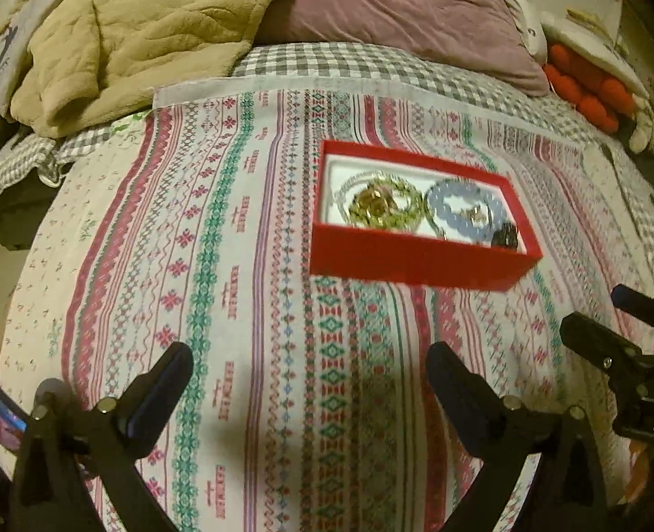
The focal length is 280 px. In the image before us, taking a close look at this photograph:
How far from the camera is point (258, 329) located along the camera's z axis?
17.7cm

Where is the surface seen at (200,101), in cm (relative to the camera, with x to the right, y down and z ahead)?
(-16.3, -21.9, 29.4)

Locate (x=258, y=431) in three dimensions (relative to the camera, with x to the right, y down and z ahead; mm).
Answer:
(-40, 100, 143)

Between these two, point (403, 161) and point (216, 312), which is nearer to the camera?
point (216, 312)

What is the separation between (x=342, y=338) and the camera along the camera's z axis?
0.586 feet

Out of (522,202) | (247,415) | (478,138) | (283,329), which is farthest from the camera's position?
(478,138)

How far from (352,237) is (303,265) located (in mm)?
55

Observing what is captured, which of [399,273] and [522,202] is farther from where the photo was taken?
[522,202]

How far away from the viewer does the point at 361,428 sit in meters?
0.15

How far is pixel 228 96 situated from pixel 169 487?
40.6cm

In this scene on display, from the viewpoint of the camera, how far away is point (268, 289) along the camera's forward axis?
0.19 meters

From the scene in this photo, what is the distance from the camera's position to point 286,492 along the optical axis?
0.12 meters

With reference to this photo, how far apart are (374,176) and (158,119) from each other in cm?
30.9

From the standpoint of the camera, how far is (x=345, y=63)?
33.8 centimetres

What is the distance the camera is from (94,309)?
181 mm

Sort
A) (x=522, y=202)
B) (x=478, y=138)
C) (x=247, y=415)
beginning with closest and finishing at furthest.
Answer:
1. (x=247, y=415)
2. (x=522, y=202)
3. (x=478, y=138)

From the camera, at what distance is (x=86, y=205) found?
0.794ft

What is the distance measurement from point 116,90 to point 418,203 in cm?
49.5

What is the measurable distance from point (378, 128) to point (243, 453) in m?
0.37

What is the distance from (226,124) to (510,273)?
354 mm

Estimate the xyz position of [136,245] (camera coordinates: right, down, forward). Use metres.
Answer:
(-0.180, -0.020, 0.218)

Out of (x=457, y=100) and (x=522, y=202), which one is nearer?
(x=522, y=202)

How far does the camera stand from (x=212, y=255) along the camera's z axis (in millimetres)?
200
